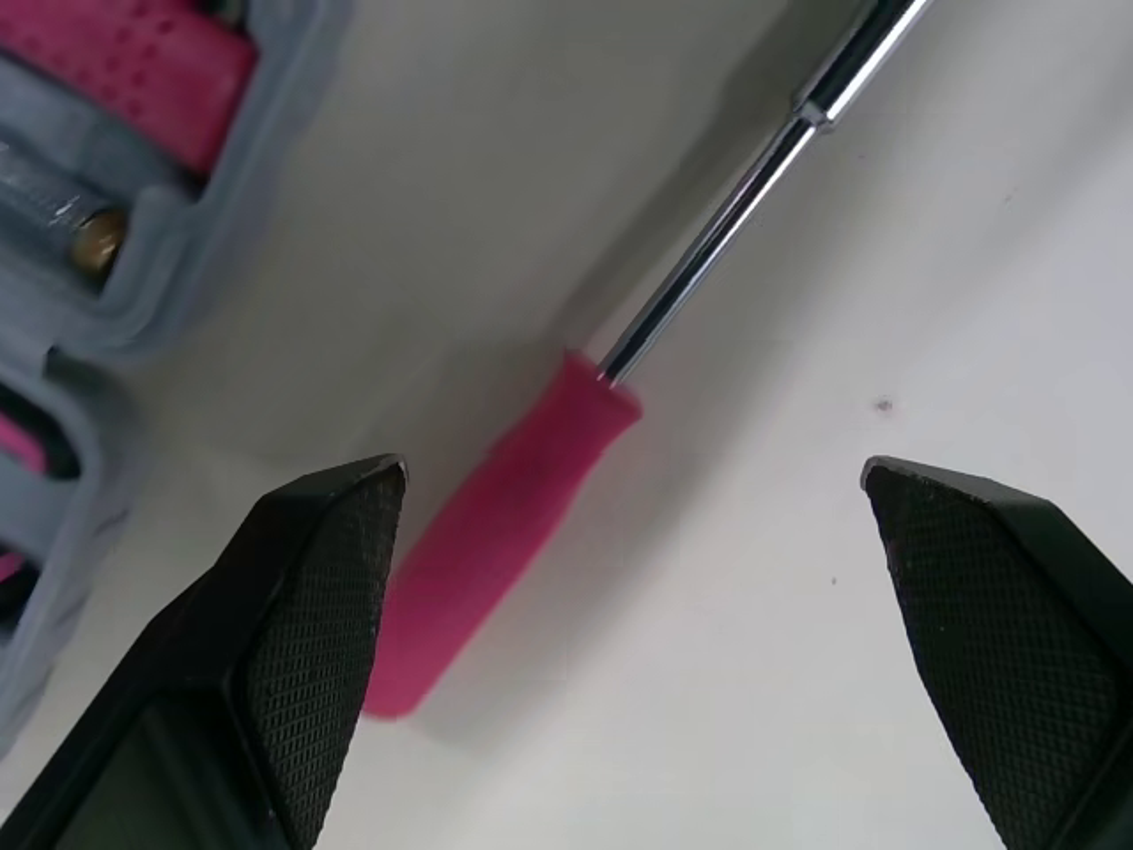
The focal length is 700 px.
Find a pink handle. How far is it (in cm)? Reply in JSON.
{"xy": [505, 512], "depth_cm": 12.7}
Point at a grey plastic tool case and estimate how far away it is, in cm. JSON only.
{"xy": [190, 231], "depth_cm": 11.0}
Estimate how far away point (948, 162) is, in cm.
11.9
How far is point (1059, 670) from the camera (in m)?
0.063
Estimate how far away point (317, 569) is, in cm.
6.9
